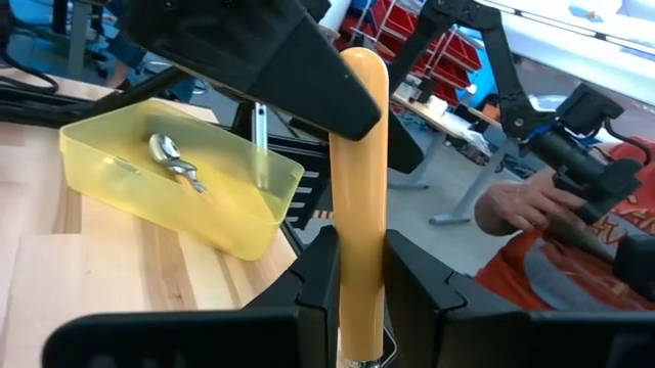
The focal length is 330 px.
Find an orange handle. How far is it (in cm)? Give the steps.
Pixel: (358, 157)
Endpoints: (334, 204), (386, 205)
Size in the image = √((386 - 334)² + (205 - 204)²) = 52 px
True size ≈ 1.5 cm
Distance from the camera = focal length · true size / size in the image = 330 · 1.5 / 52 = 9.5 cm
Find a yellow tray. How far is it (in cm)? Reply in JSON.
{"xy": [232, 216], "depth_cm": 36.1}
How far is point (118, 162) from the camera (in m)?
0.342
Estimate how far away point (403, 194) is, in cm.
328.5
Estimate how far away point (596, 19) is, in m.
3.993
